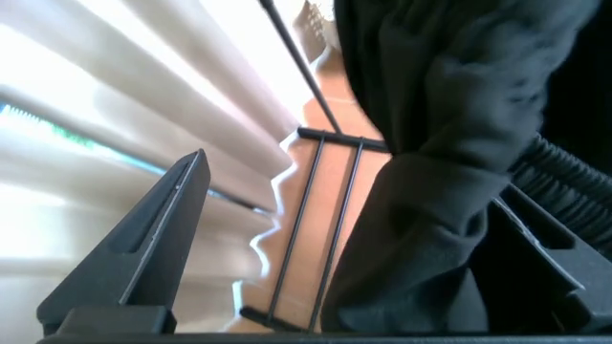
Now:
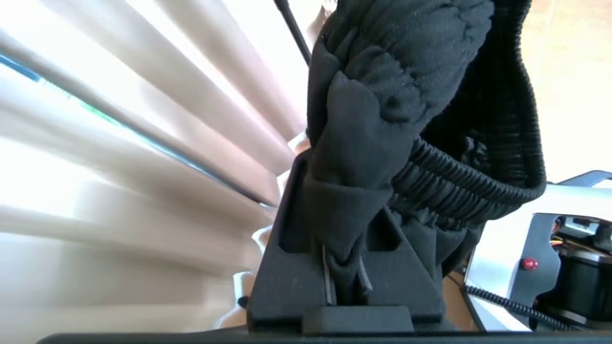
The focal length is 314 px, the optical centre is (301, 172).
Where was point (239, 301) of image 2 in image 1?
[241, 311]
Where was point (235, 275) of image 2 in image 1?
[234, 285]
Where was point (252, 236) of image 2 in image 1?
[250, 243]
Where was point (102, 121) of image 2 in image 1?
[74, 143]
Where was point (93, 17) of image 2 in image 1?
[52, 27]
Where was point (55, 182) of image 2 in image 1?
[25, 215]
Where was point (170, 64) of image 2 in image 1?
[146, 73]
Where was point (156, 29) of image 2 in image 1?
[126, 36]
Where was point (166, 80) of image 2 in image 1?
[144, 90]
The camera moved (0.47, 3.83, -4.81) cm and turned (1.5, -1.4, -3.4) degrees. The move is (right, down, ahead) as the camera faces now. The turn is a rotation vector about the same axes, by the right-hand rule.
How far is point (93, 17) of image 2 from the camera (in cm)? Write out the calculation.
Same point in image 1: (52, 27)
Lens distortion: small
Corrected for the turn = (52, 27) rotated by (-1.5, 1.4, 3.4) degrees = (76, 26)
Disparity in x = 76 - 93 = -17 px
Pixels from centre = 76 - 301 = -225 px
Depth = (focal length * move right - pixels from centre * move ahead) / disparity = (314 * 0.47 - (-225) * (-4.81)) / (-17) = (147.58 - 1082.25) / (-17) = -934.67 / (-17) = 55.0 cm
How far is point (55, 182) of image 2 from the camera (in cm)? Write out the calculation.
Same point in image 1: (25, 215)
Lens distortion: small
Corrected for the turn = (25, 215) rotated by (-1.5, 1.4, 3.4) degrees = (35, 206)
Disparity in y = 206 - 182 = 24 px
Pixels from centre = 206 - 172 = 34 px
Depth = (focal length * move down - pixels from centre * move ahead) / disparity = (314 * 3.83 - 34 * (-4.81)) / 24 = (1202.62 - (-163.54)) / 24 = 1366.16 / 24 = 56.9 cm
